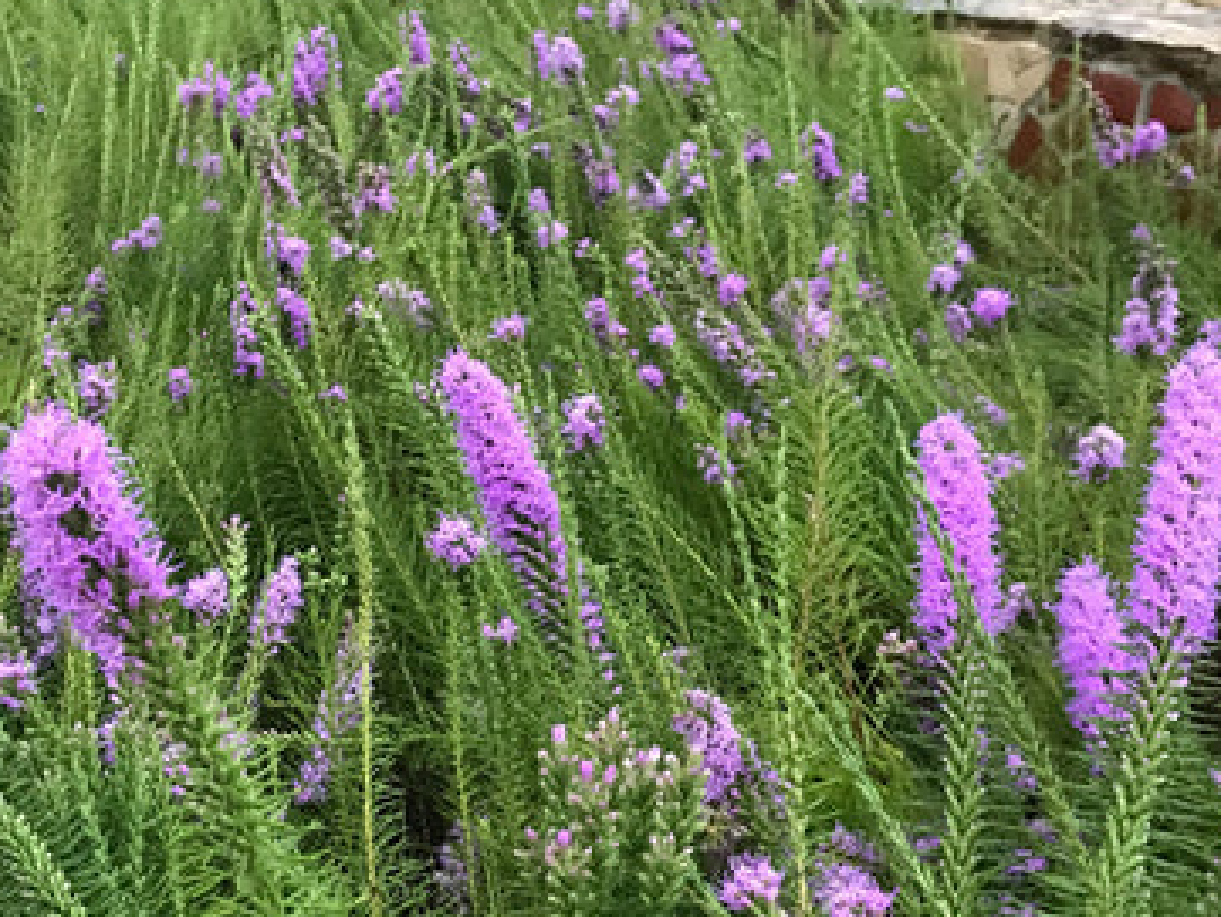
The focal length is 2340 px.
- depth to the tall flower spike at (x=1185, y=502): 92.6 centimeters.
